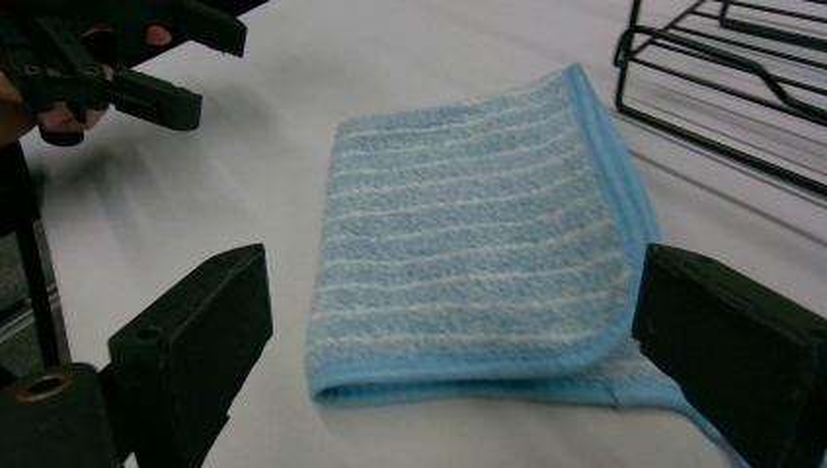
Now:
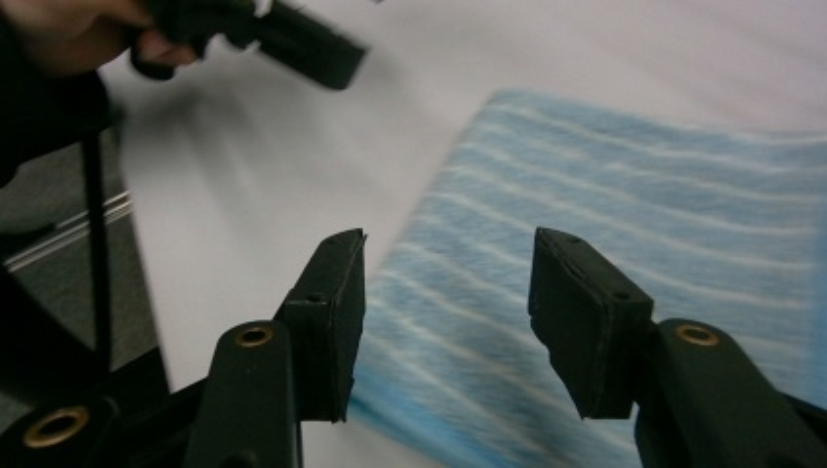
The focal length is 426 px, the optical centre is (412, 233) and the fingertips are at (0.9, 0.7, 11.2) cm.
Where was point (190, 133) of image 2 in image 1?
[98, 188]
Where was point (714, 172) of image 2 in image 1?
[506, 121]
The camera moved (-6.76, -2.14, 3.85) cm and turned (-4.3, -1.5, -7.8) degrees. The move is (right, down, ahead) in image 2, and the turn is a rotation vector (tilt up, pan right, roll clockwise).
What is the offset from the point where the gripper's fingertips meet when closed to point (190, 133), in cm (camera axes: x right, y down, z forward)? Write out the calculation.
Match in image 1: (98, 188)
Lens distortion: small
With the camera's turn undone = (98, 188) rotated by (4.3, 1.5, 7.8) degrees = (122, 115)
Disparity in x = 122 - 190 = -68 px
Pixels from centre = 122 - 412 = -290 px
Depth = (focal length · move right - pixels from centre · move ahead) / disparity = (426 · (-6.76) - (-290) · 3.85) / (-68) = (-2879.76 - (-1116.5)) / (-68) = -1763.26 / (-68) = 25.9 cm
Right of the camera ≈ -13.7 cm
Down from the camera ≈ -6.1 cm
Offset = (right, down, depth) - fingertips = (-13.7, -6.1, 25.9) - (0.9, 0.7, 11.2) = (-14.6, -6.8, 14.7) cm
Would the fingertips close on that exact spot? no
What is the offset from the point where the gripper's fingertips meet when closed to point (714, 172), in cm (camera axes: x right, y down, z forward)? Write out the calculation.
Match in image 1: (506, 121)
Lens distortion: small
With the camera's turn undone = (506, 121) rotated by (4.3, 1.5, 7.8) degrees = (537, 100)
Disparity in x = 537 - 714 = -177 px
Pixels from centre = 537 - 412 = 125 px
Depth = (focal length · move right - pixels from centre · move ahead) / disparity = (426 · (-6.76) - 125 · 3.85) / (-177) = (-2879.76 - 481.25) / (-177) = -3361.01 / (-177) = 19.0 cm
Right of the camera ≈ 13.6 cm
Down from the camera ≈ -2.8 cm
Offset = (right, down, depth) - fingertips = (13.6, -2.8, 19.0) - (0.9, 0.7, 11.2) = (12.7, -3.5, 7.8) cm
Would the fingertips close on that exact spot? no
